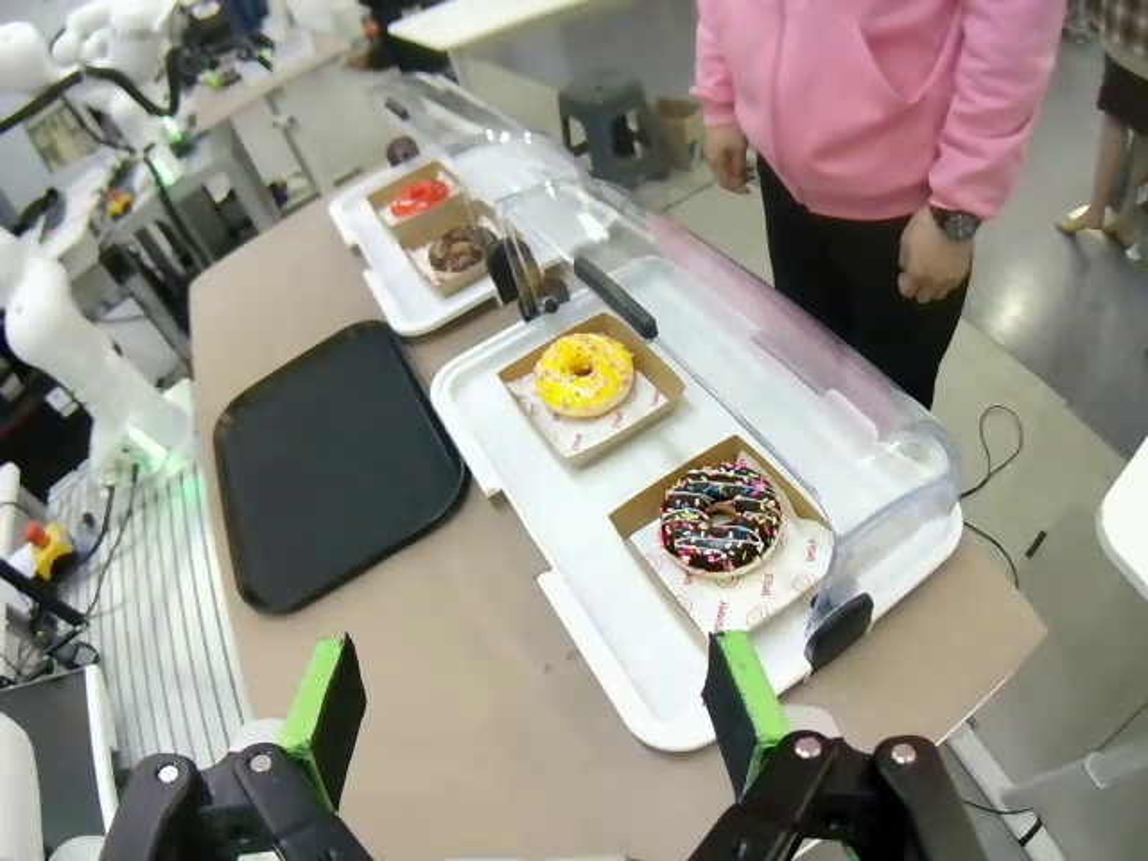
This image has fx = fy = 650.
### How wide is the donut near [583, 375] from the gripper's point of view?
3.7 in

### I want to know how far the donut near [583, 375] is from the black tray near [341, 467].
10.7 in

